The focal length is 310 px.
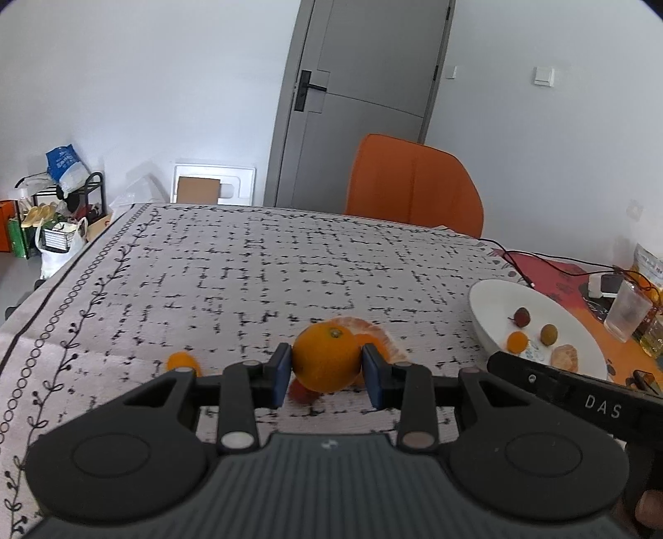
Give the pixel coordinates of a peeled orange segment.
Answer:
[379, 332]

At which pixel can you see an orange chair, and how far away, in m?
[414, 183], 0.855 m

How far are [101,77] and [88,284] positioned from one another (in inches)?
67.26

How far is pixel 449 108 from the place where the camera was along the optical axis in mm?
1430

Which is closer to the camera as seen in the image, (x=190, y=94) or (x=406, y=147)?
(x=406, y=147)

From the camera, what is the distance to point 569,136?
746 millimetres

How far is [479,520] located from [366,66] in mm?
1819

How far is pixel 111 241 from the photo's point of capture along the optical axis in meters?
0.332

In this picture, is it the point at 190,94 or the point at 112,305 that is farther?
the point at 190,94

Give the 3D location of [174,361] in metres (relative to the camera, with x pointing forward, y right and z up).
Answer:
(0.192, -0.109, -0.059)

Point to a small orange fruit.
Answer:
(181, 362)

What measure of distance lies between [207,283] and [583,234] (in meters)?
1.047

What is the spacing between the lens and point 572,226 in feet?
2.561

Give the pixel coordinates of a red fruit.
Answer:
(303, 394)

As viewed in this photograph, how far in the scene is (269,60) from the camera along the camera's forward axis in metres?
1.293

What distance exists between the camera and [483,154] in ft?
3.963

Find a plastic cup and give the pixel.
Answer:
(626, 311)

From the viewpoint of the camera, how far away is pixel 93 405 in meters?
0.152

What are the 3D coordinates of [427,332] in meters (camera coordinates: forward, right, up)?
(0.306, 0.101, -0.057)

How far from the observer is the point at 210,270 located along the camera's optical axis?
322 millimetres

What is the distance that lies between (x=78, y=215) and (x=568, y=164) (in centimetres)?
226.5

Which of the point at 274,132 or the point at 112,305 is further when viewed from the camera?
the point at 274,132
